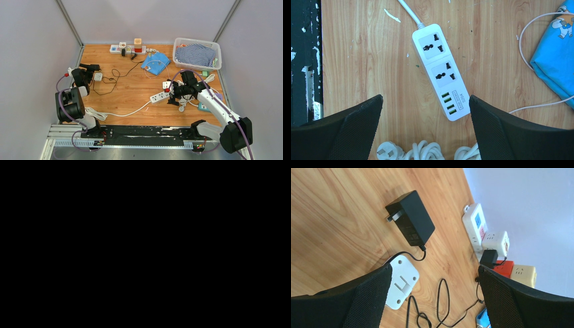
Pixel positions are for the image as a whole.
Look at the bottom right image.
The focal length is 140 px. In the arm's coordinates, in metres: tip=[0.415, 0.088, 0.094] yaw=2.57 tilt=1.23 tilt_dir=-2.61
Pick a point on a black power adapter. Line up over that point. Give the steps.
Black power adapter: pixel (411, 218)
Where the gripper would land: (386, 266)
Error right in the image ≈ 0.012 m
Error up in the image ≈ 0.067 m
Image right, in the arm's axes = (cos(yaw), sin(yaw)) = (cos(2.57), sin(2.57)) = (-0.841, 0.541)
Image up, in the arm's axes = (-sin(yaw), cos(yaw)) = (-0.541, -0.841)
Move = error right × image right + error up × image up = 0.012 × (-0.841, 0.541) + 0.067 × (-0.541, -0.841) = (-0.046, -0.050) m
New position = tip + move = (0.415, 0.088) + (-0.046, -0.050) = (0.369, 0.038) m
Distance to move = √((-0.046)² + (-0.050)²) = 0.068 m
Lined up to begin with (within 0.02 m)? 0.068 ≥ 0.02, so no
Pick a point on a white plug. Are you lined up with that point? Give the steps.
White plug: pixel (402, 281)
Where the gripper would land: (386, 266)
Error right in the image ≈ 0.018 m
Error up in the image ≈ -0.021 m
Image right, in the arm's axes = (cos(yaw), sin(yaw)) = (cos(2.57), sin(2.57)) = (-0.841, 0.541)
Image up, in the arm's axes = (-sin(yaw), cos(yaw)) = (-0.541, -0.841)
Move = error right × image right + error up × image up = 0.018 × (-0.841, 0.541) + (-0.021) × (-0.541, -0.841) = (-0.004, 0.027) m
New position = tip + move = (0.415, 0.088) + (-0.004, 0.027) = (0.411, 0.115) m
Distance to move = √((-0.004)² + 0.027²) = 0.027 m
Lined up (within 0.02 m)? 0.027 ≥ 0.02, so no
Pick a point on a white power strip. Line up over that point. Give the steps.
White power strip: pixel (476, 228)
Where the gripper would land: (386, 266)
Error right in the image ≈ 0.239 m
Error up in the image ≈ 0.106 m
Image right, in the arm's axes = (cos(yaw), sin(yaw)) = (cos(2.57), sin(2.57)) = (-0.841, 0.541)
Image up, in the arm's axes = (-sin(yaw), cos(yaw)) = (-0.541, -0.841)
Move = error right × image right + error up × image up = 0.239 × (-0.841, 0.541) + 0.106 × (-0.541, -0.841) = (-0.258, 0.040) m
New position = tip + move = (0.415, 0.088) + (-0.258, 0.040) = (0.157, 0.128) m
Distance to move = √((-0.258)² + 0.040²) = 0.261 m
Lined up to begin with (within 0.02 m)? 0.261 ≥ 0.02, so no
